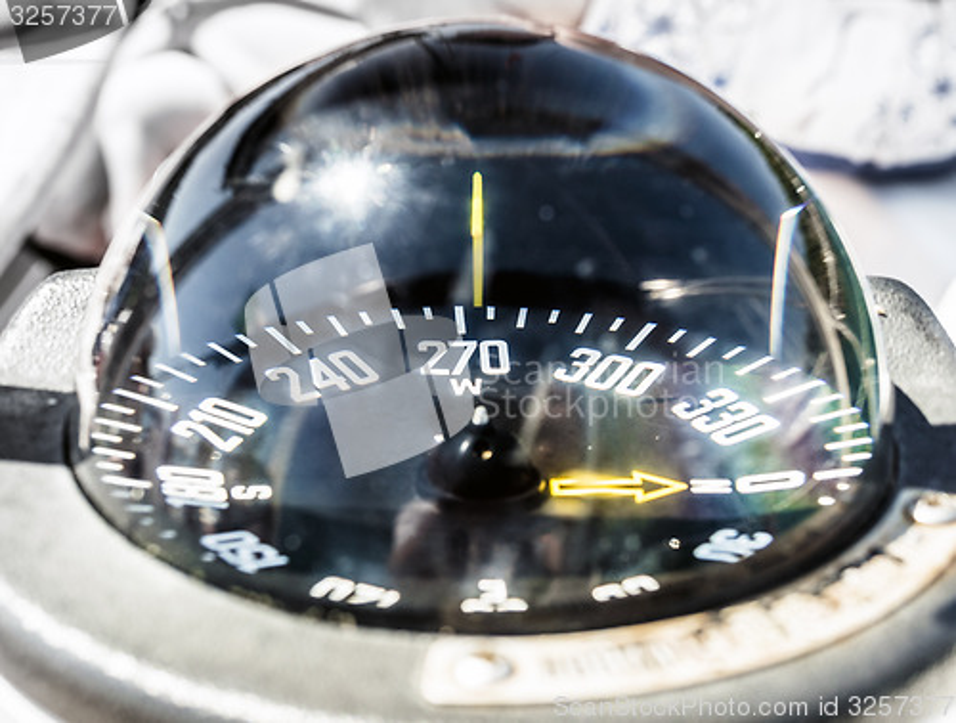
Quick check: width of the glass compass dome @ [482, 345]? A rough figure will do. 121 millimeters.
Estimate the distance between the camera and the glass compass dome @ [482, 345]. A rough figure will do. 290 millimeters.
